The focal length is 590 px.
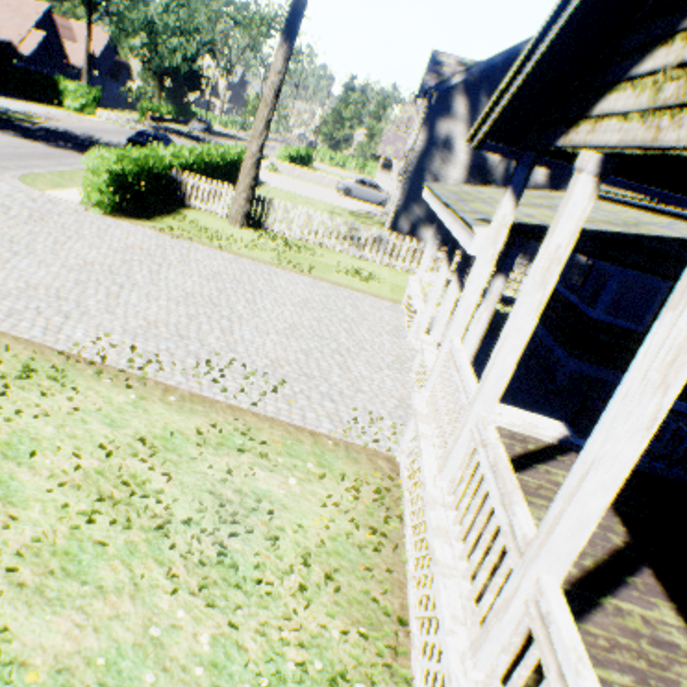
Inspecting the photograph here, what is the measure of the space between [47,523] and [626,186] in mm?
8027

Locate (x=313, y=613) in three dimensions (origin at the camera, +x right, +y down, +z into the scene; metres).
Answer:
(-0.30, 2.62, 5.54)

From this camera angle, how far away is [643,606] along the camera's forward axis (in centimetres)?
573

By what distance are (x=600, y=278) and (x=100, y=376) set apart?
14087 mm

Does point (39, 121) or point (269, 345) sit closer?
point (269, 345)

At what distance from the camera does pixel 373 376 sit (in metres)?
12.2

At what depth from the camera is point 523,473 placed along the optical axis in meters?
7.64

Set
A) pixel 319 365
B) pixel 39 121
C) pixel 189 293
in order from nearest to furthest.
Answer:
pixel 319 365 → pixel 189 293 → pixel 39 121

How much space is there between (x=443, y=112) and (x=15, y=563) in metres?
27.3

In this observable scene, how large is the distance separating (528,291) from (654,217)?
769 centimetres

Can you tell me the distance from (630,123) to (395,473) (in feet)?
17.7

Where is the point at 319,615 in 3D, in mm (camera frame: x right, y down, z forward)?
(-244, 2640, 5541)

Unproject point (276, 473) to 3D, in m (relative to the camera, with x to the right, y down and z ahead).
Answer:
(-0.90, 1.72, 7.66)

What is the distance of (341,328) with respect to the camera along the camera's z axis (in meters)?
14.6

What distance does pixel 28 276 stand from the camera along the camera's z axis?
451 inches

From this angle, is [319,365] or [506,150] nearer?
[506,150]

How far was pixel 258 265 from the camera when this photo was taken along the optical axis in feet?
59.4

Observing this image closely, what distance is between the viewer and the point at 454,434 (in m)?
6.85

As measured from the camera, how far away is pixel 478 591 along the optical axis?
5.10 meters

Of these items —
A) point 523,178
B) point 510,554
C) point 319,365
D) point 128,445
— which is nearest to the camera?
point 510,554

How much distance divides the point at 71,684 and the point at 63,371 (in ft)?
17.1

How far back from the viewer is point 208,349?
10.9 m

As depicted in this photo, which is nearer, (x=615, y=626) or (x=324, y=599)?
(x=615, y=626)
